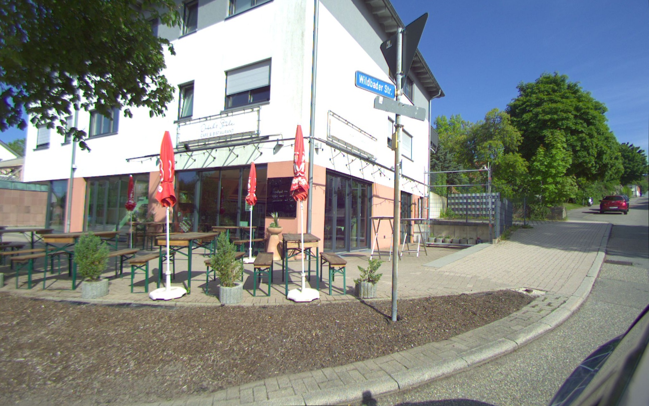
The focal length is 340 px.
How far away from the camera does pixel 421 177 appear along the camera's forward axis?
60.2 feet

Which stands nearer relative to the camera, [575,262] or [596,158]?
[575,262]

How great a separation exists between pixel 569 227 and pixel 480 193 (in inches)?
352

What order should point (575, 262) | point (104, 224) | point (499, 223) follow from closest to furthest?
point (575, 262)
point (499, 223)
point (104, 224)

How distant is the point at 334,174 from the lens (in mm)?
10258

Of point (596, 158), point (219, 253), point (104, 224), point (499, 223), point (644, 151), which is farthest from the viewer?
point (644, 151)

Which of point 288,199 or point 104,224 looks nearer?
point 288,199

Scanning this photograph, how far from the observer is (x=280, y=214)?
28.4 ft

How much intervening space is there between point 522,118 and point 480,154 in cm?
636

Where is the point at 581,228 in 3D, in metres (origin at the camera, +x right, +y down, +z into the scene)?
(11.09, 1.19, 14.22)

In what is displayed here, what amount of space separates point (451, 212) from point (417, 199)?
26.6 ft

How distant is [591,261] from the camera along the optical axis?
24.2 feet

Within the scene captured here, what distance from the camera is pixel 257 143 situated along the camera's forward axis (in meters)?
9.40

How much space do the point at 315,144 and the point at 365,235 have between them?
492cm

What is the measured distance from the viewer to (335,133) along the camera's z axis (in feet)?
32.7

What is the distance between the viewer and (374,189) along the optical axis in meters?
12.8

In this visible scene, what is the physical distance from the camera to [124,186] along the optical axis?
238 ft

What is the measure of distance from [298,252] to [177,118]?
21.8ft

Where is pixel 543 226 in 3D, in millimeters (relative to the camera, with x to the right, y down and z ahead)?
(9732, 1169, 14647)

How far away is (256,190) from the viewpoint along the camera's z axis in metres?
7.87

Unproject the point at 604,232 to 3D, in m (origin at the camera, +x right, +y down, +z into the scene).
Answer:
(10.78, 1.22, 12.72)

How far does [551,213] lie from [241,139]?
1947 cm

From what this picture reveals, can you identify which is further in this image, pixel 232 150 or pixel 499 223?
pixel 499 223
